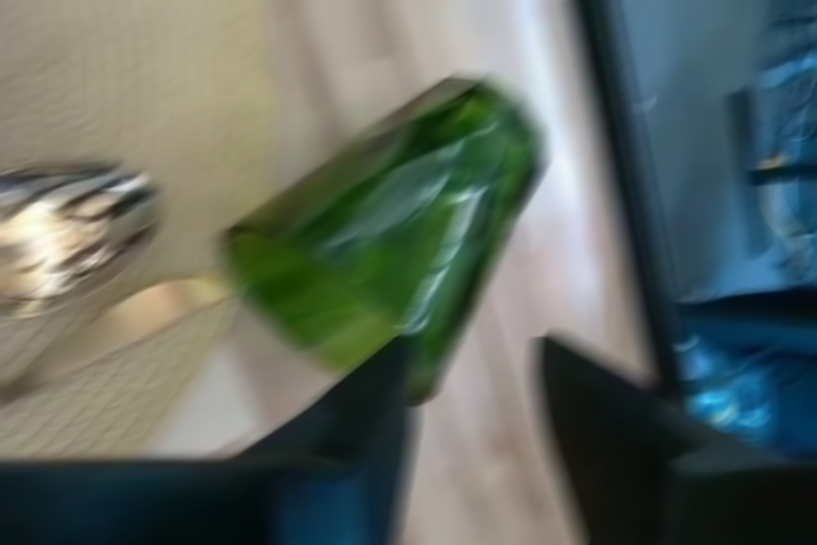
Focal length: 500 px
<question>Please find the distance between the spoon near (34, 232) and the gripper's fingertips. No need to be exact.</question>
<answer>about 13 centimeters</answer>
